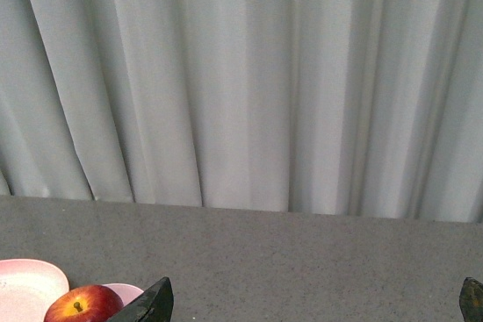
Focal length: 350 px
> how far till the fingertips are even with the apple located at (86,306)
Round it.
18 cm
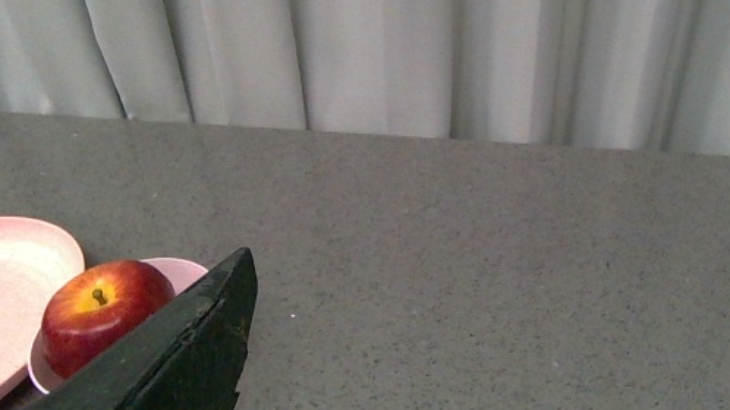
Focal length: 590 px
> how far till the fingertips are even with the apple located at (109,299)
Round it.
18 cm
